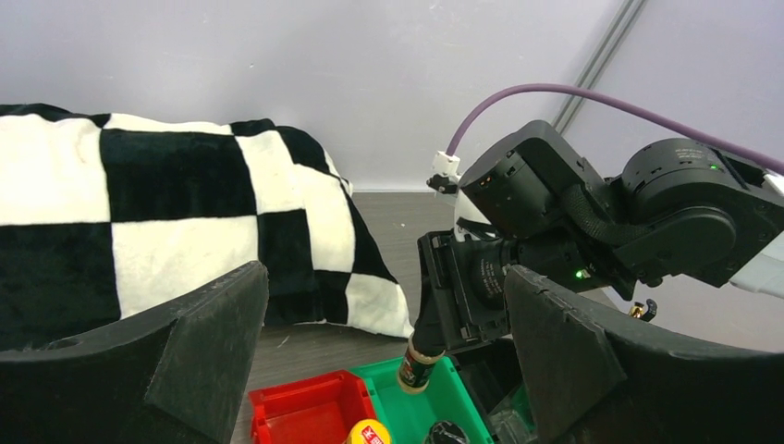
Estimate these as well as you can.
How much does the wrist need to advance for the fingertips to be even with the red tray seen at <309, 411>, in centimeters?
around 5.7 cm

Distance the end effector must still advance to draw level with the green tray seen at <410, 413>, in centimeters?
around 6.4 cm

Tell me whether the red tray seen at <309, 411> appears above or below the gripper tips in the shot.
below

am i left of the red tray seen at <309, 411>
no

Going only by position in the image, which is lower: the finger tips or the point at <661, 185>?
the finger tips

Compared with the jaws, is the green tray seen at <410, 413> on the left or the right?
right

